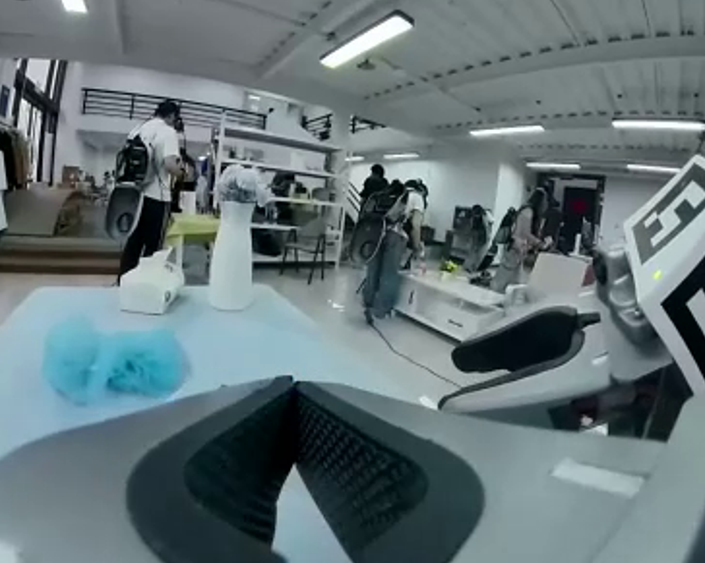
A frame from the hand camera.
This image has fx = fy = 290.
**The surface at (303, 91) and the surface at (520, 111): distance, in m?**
About 3.54 m.

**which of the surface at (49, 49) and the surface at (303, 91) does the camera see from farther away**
The surface at (303, 91).

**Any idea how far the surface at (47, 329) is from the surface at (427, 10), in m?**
About 3.31 m.

